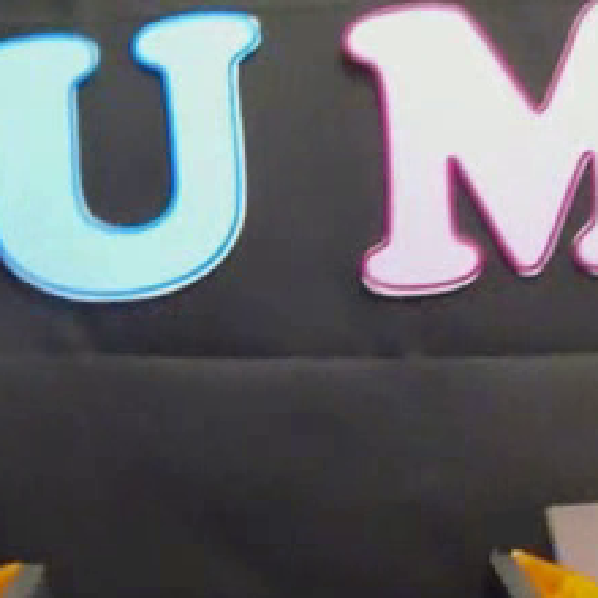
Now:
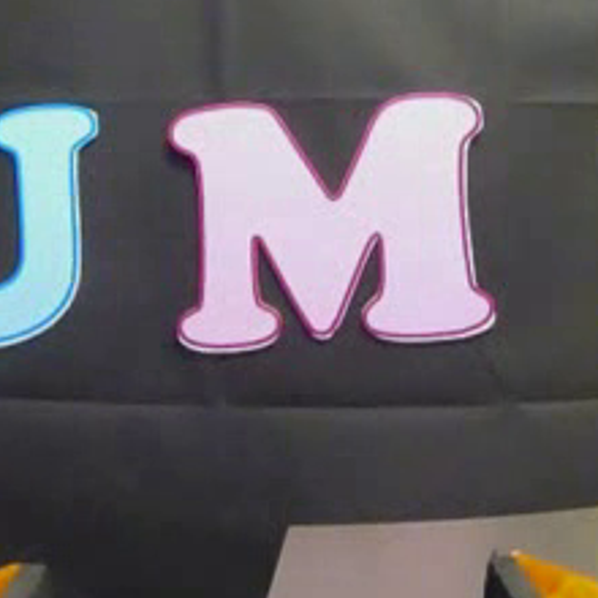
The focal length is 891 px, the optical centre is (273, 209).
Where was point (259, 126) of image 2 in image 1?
[449, 29]
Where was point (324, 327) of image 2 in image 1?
[532, 261]
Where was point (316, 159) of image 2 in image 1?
[517, 65]
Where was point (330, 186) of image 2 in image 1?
[534, 96]
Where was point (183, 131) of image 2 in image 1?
[361, 38]
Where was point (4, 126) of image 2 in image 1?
[148, 39]
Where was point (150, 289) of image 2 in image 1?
[327, 223]
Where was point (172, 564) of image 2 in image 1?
[358, 544]
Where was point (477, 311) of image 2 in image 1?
out of view
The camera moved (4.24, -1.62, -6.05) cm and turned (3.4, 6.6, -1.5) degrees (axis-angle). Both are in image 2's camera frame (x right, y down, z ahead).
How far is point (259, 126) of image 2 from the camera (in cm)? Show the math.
Match in image 1: (449, 29)
Lens distortion: too large to triangulate
Depth by eye ≈ 45.2 cm
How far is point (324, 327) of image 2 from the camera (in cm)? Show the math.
Match in image 1: (532, 261)
Lens distortion: too large to triangulate
Depth by eye ≈ 43.6 cm
